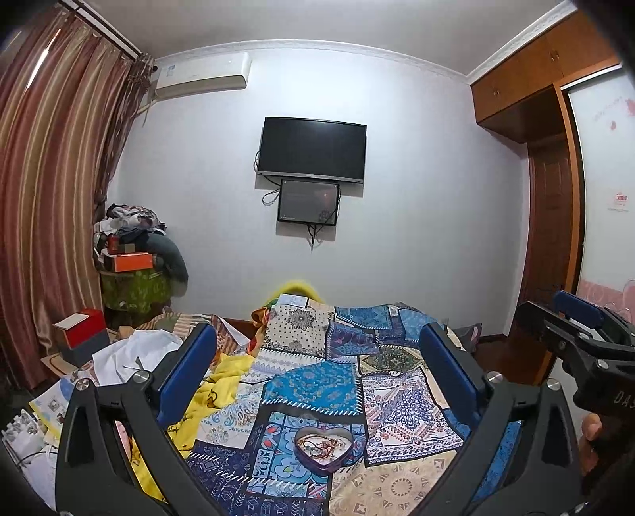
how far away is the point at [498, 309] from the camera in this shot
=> About 187 centimeters from the camera.
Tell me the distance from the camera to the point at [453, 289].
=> Close to 181 centimeters.
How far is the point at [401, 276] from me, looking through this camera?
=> I'd estimate 177 centimeters.
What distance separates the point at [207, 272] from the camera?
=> Depth: 171 centimeters.
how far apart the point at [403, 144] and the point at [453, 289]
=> The distance is about 125 centimeters.
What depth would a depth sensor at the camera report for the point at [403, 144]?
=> Roughly 164 centimeters from the viewpoint.
